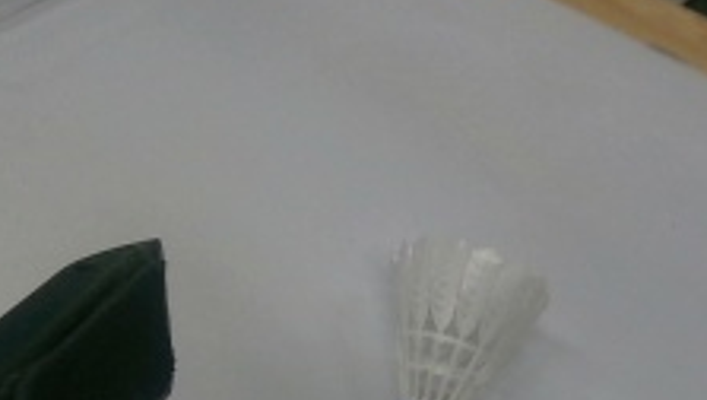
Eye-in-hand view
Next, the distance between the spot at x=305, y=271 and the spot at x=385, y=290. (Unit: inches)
1.4 in
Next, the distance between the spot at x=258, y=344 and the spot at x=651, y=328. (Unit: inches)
6.6 in
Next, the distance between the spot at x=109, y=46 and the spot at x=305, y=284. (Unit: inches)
7.3 in
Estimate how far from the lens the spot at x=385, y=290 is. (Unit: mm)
292 mm
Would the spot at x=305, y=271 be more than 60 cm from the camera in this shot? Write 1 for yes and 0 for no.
0
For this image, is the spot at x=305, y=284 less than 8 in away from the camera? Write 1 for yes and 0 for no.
0
